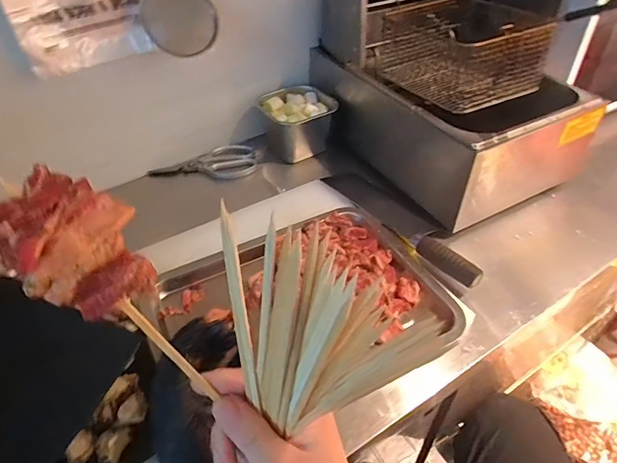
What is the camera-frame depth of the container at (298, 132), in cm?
84.0
